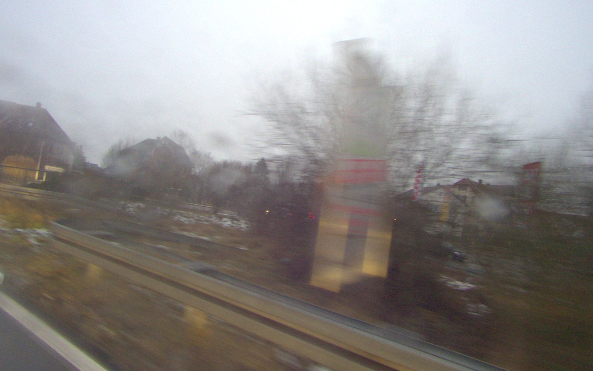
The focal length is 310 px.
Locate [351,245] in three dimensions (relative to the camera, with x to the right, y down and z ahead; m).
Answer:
(0.58, 0.60, 3.27)

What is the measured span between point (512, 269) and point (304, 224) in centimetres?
439

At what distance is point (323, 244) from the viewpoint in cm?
697

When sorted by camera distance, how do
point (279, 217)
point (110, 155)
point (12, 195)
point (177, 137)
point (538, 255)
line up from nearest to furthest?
1. point (538, 255)
2. point (279, 217)
3. point (12, 195)
4. point (177, 137)
5. point (110, 155)

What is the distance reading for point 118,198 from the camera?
1512 cm

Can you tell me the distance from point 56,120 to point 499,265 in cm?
3276

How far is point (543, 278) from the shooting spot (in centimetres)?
306

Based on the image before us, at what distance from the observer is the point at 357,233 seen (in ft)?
10.9

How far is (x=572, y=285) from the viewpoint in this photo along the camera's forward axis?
2826 mm

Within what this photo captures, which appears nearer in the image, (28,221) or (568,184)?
(568,184)

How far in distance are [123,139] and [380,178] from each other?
41.9 meters

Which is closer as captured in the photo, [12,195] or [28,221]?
[28,221]

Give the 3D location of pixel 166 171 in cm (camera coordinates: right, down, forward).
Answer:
(-1018, -107, 2446)

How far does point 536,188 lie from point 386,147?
1.60 m

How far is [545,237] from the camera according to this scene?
306 centimetres

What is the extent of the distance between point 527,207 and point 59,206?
10.8 m

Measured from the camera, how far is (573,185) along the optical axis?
3139 millimetres

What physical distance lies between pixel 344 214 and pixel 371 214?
822 mm

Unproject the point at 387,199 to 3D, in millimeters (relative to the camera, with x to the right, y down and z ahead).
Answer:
(1058, 153, 3612)

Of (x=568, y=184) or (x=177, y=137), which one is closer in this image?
(x=568, y=184)

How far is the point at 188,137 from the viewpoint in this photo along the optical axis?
2521cm

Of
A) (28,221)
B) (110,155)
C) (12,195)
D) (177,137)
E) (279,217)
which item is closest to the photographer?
(279,217)

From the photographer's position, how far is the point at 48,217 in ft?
26.3
